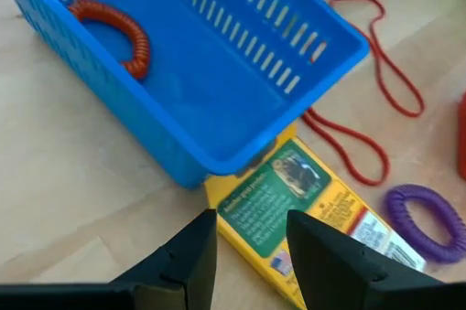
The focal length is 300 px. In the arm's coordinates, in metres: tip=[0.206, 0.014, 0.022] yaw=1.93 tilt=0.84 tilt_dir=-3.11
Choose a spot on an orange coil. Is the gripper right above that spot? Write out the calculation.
Orange coil: at (118, 34)
Spot straight below the gripper: (229, 233)
Error right in the picture ≈ -0.064 m
Error up in the picture ≈ 0.114 m
Picture right, in the arm's axes = (cos(yaw), sin(yaw)) = (cos(1.93), sin(1.93)) = (-0.352, 0.936)
Picture up, in the arm's axes = (-sin(yaw), cos(yaw)) = (-0.936, -0.352)
Move = error right × picture right + error up × picture up = -0.064 × (-0.352, 0.936) + 0.114 × (-0.936, -0.352) = (-0.084, -0.100) m
New position = tip + move = (0.206, 0.014) + (-0.084, -0.100) = (0.122, -0.086) m
Distance to move = √((-0.084)² + (-0.100)²) = 0.131 m
Lined up (within 0.02 m)? 0.131 ≥ 0.02, so no
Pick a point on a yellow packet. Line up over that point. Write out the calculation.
Yellow packet: at (262, 203)
Spot straight below the gripper: (229, 233)
Error right in the picture ≈ 0.015 m
Error up in the picture ≈ 0.016 m
Picture right, in the arm's axes = (cos(yaw), sin(yaw)) = (cos(1.93), sin(1.93)) = (-0.352, 0.936)
Picture up, in the arm's axes = (-sin(yaw), cos(yaw)) = (-0.936, -0.352)
Move = error right × picture right + error up × picture up = 0.015 × (-0.352, 0.936) + 0.016 × (-0.936, -0.352) = (-0.020, 0.008) m
New position = tip + move = (0.206, 0.014) + (-0.020, 0.008) = (0.186, 0.022) m
Distance to move = √((-0.020)² + 0.008²) = 0.022 m
Lined up to begin with (within 0.02 m)? 0.022 ≥ 0.02, so no
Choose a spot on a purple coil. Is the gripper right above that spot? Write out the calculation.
Purple coil: at (429, 218)
Spot straight below the gripper: (229, 233)
Error right in the picture ≈ 0.133 m
Error up in the picture ≈ 0.019 m
Picture right, in the arm's axes = (cos(yaw), sin(yaw)) = (cos(1.93), sin(1.93)) = (-0.352, 0.936)
Picture up, in the arm's axes = (-sin(yaw), cos(yaw)) = (-0.936, -0.352)
Move = error right × picture right + error up × picture up = 0.133 × (-0.352, 0.936) + 0.019 × (-0.936, -0.352) = (-0.065, 0.118) m
New position = tip + move = (0.206, 0.014) + (-0.065, 0.118) = (0.141, 0.132) m
Distance to move = √((-0.065)² + 0.118²) = 0.135 m
Lined up (within 0.02 m)? 0.135 ≥ 0.02, so no
